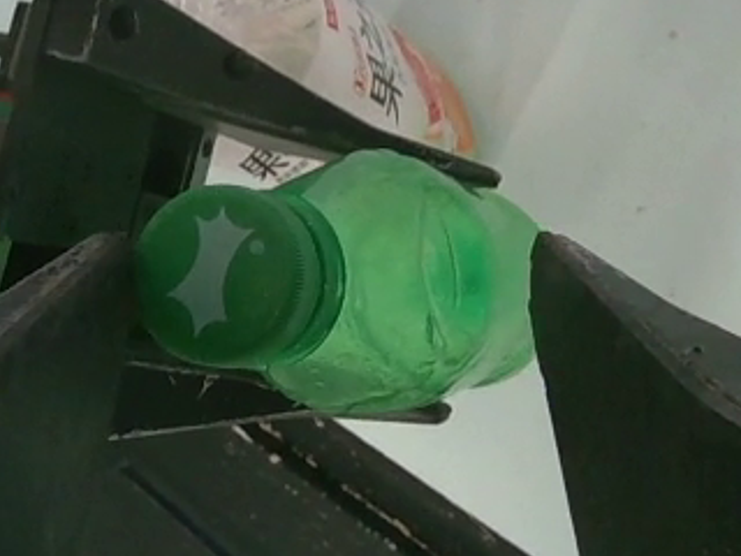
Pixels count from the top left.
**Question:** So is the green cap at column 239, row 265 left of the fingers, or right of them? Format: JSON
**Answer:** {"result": "left"}

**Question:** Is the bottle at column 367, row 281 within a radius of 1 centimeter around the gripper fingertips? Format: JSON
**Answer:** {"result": false}

